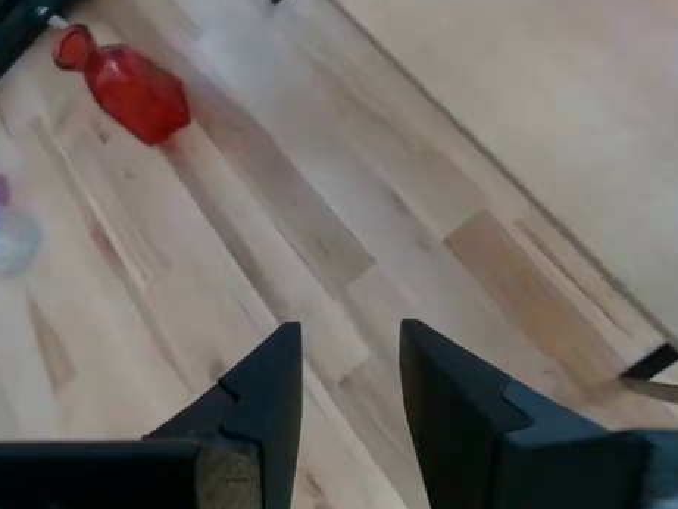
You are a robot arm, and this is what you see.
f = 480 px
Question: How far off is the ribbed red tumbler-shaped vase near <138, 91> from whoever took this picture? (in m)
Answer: 0.390

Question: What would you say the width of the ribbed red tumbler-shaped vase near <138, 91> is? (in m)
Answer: 0.053

